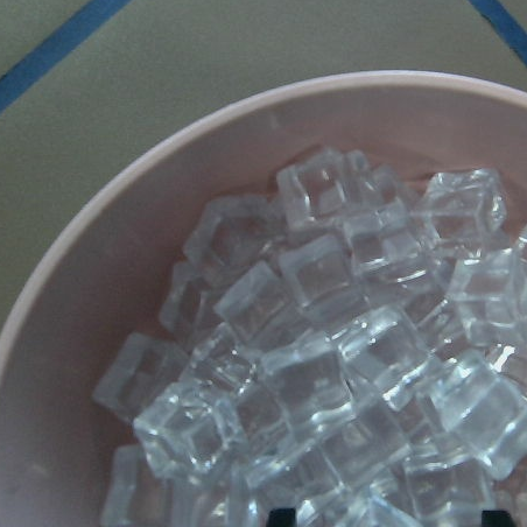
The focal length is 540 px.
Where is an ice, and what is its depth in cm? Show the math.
Location: (148, 363)
Opposite edges: (115, 360), (161, 390)
Apparent size = √((161 - 115)² + (390 - 360)²) = 55 px
Actual size ≈ 1.7 cm
Depth = focal length · actual size / apparent size = 540 · 1.7 / 55 = 16.7 cm
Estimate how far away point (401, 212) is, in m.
0.17
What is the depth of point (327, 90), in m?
0.13
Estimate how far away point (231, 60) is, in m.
0.22
